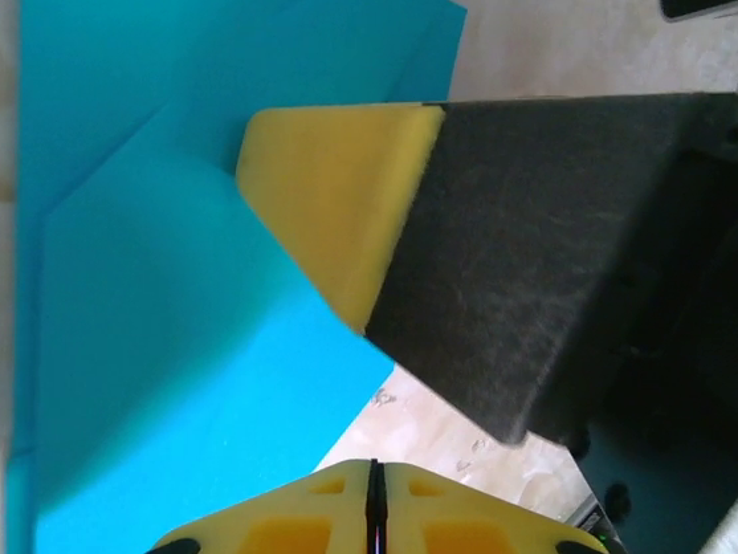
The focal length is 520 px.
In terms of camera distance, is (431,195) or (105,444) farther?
(105,444)

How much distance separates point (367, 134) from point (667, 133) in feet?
0.13

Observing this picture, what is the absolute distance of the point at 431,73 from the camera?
0.13 m

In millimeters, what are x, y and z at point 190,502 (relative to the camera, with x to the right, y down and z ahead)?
(-41, 52, 118)

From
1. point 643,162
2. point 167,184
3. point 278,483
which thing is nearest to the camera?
point 643,162

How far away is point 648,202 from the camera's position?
2.75 inches

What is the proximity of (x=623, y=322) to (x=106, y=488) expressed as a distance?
3.97 inches

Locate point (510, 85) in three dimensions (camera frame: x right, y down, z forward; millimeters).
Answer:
(41, -55, 152)

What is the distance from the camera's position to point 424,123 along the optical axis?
69 millimetres

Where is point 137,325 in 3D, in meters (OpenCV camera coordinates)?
(-0.043, 0.009, 0.096)

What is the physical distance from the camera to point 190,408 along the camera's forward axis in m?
0.11

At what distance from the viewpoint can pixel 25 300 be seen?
3.22 inches

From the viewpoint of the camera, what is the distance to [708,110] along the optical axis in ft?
0.22

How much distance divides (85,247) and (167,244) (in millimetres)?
14

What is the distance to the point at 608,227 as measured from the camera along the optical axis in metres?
0.07

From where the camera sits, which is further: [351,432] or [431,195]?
[351,432]

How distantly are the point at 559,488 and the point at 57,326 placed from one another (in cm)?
32.5

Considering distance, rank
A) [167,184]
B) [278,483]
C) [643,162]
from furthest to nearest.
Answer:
[278,483] > [167,184] > [643,162]

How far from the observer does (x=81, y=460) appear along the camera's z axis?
0.10 meters

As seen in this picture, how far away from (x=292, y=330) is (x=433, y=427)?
8.7 centimetres

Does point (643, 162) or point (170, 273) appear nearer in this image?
point (643, 162)

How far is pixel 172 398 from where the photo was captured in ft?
0.35

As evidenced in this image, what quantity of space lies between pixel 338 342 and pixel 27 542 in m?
0.08
